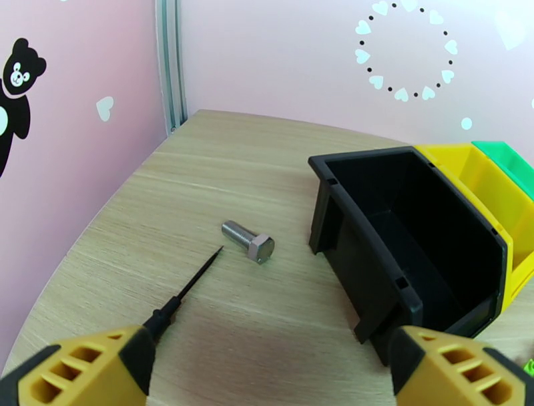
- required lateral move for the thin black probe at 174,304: left
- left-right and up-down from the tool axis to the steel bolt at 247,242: left 1.9cm, down 5.0cm
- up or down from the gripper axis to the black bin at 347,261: down
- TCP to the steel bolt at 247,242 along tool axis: 13.9cm
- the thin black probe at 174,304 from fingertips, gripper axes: left 7.3cm, down 7.0cm, forward 8.2cm
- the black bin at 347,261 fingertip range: 12.4cm
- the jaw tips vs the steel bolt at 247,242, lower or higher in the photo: lower
